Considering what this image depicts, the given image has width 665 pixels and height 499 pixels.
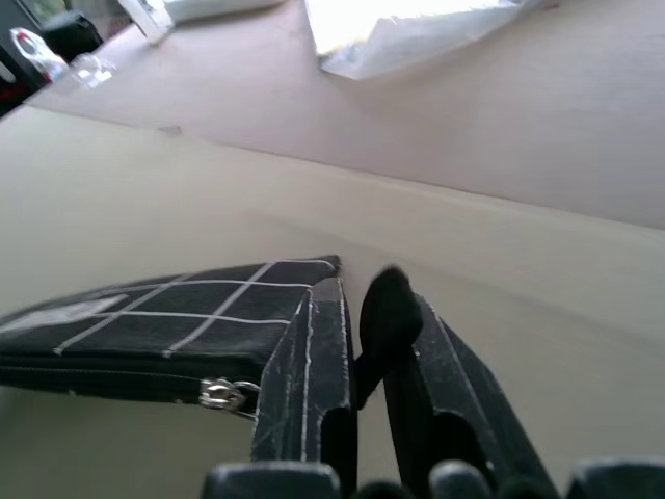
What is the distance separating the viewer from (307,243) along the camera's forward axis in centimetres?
24.4

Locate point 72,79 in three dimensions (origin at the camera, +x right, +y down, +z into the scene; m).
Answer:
(-0.390, -0.260, 0.621)

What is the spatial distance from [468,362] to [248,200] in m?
0.241

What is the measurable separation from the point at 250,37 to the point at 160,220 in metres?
0.301

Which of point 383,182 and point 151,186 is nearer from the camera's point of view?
point 383,182

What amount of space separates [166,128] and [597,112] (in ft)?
1.189

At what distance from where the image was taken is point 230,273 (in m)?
0.190

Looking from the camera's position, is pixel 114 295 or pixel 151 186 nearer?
pixel 114 295

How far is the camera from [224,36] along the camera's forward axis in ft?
1.716

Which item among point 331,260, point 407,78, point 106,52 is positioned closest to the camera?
point 331,260

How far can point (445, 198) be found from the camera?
236mm

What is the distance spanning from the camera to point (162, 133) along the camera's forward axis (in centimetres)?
40.1

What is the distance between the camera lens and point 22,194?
0.414m

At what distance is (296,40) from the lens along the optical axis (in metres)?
0.442

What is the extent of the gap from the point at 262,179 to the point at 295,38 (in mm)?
231

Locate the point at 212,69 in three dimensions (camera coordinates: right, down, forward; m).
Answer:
(-0.131, -0.206, 0.466)

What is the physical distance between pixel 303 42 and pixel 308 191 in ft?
0.785

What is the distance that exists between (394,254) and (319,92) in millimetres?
199

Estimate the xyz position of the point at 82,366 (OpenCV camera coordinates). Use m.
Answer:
(-0.081, 0.039, 0.135)

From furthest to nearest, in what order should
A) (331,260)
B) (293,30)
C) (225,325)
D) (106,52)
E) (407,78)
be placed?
1. (106,52)
2. (293,30)
3. (407,78)
4. (331,260)
5. (225,325)

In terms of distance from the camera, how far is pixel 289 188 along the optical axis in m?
0.283

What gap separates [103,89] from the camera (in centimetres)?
54.5

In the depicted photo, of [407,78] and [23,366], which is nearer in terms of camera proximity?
[23,366]
